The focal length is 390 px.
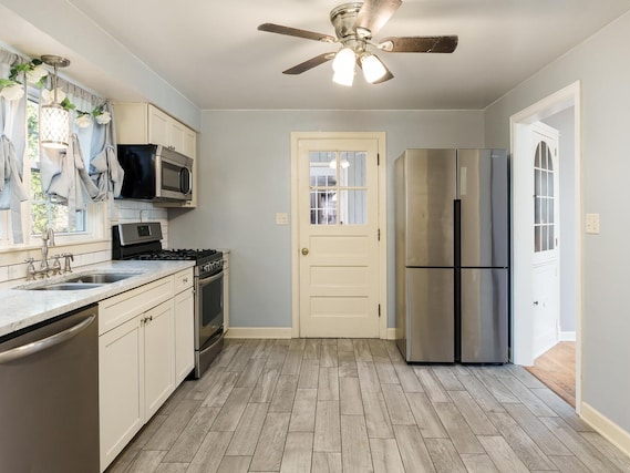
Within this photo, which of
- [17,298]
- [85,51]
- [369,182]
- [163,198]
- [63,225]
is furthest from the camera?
[369,182]

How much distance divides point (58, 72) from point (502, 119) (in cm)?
342

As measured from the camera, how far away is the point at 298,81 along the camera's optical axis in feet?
10.2

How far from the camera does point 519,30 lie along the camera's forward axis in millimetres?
2263

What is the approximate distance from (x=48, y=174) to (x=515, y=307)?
350 centimetres

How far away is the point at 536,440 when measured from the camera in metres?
2.15

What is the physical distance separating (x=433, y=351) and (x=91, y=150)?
3.01m

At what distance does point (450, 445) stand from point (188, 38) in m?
2.78

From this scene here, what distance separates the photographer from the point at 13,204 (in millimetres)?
1930

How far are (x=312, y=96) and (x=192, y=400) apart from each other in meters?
2.64

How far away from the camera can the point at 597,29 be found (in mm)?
2234

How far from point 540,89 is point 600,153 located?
0.87m

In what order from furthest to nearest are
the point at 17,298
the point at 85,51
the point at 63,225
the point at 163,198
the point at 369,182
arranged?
1. the point at 369,182
2. the point at 163,198
3. the point at 63,225
4. the point at 85,51
5. the point at 17,298

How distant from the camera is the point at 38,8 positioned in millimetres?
1783

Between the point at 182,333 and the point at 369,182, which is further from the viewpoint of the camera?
the point at 369,182

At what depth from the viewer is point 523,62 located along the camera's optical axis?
2728mm

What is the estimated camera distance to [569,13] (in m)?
2.07

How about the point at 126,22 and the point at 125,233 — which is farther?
the point at 125,233

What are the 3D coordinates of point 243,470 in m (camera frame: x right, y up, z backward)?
(-0.35, -1.13, -1.89)

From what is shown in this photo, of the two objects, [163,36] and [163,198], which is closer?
[163,36]

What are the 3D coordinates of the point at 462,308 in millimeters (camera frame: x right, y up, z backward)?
(1225, -599, -3239)

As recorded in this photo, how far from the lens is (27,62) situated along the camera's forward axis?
2097mm

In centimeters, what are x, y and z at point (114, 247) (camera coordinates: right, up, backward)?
(-154, -9, -302)
